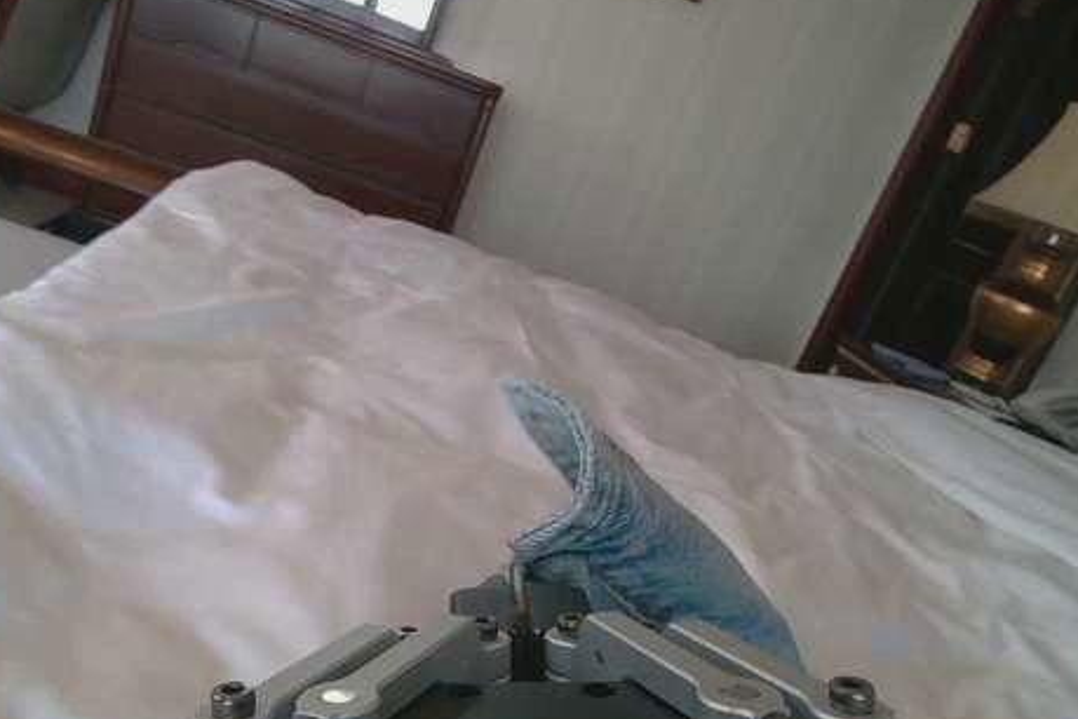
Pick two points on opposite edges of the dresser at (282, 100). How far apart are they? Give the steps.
Physical span ≈ 114.1 cm
Opposite edges: (110, 40), (473, 167)
Span in pixels = sqrt((473 - 110)^2 + (167 - 40)^2) = 385 px
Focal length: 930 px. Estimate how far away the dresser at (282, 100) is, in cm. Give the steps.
Depth = focal length * physical span / span in pixels = 930 * 114.1 / 385 = 275.6 cm
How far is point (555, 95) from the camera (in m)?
3.330
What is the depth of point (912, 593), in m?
0.767
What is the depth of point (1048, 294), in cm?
229.9
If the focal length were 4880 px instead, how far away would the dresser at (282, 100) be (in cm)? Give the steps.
Depth = focal length * physical span / span in pixels = 4880 * 114.1 / 385 = 1446.3 cm
